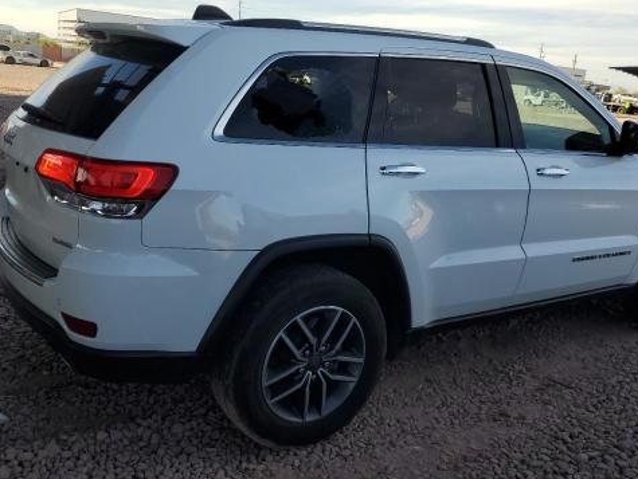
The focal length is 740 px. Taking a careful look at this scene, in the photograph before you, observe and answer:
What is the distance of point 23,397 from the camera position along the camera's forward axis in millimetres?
3608

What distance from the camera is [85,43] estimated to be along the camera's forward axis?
3.64 metres

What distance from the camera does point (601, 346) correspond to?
481 cm

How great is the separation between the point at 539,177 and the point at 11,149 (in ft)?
8.64

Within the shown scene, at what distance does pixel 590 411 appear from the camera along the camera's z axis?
12.7 feet

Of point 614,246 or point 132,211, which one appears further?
point 614,246

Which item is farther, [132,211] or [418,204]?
[418,204]

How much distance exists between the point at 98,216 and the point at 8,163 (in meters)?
0.96

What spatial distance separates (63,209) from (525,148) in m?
2.39

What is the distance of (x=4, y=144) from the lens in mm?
3581

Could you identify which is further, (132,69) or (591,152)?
(591,152)

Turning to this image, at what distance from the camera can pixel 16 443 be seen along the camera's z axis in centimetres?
322

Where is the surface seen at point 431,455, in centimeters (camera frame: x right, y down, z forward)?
(52, 99, 336)

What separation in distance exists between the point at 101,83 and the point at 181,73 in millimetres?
437

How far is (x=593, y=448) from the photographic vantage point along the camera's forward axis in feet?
11.4

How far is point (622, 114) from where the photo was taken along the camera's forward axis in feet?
177

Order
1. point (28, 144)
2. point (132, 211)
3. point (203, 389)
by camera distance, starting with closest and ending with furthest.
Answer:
point (132, 211) < point (28, 144) < point (203, 389)

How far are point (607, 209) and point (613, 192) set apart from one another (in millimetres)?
111

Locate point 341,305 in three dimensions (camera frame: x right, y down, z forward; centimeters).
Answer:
(10, 29, 323)

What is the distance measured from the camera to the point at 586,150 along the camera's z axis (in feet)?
14.1

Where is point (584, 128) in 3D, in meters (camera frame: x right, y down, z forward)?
(1.61, -0.68, 4.40)

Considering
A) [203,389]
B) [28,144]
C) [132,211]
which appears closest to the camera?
[132,211]

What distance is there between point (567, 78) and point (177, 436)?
2.98 metres
